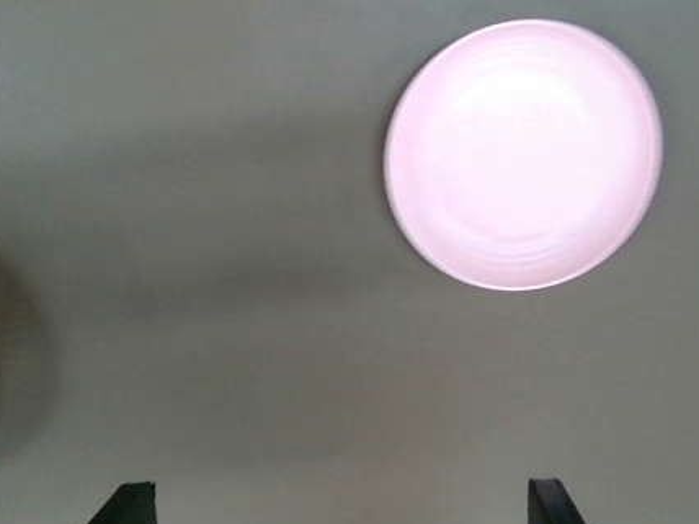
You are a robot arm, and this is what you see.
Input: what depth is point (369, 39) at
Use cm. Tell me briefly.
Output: Point (369, 39) is at a depth of 45.5 cm.
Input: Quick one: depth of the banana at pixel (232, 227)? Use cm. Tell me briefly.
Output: The camera can't see the banana from here.
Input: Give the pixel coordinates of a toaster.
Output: I can't tell, because I don't see any toaster.
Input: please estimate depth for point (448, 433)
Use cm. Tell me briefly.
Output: The distance from the camera to point (448, 433) is 55.3 cm.
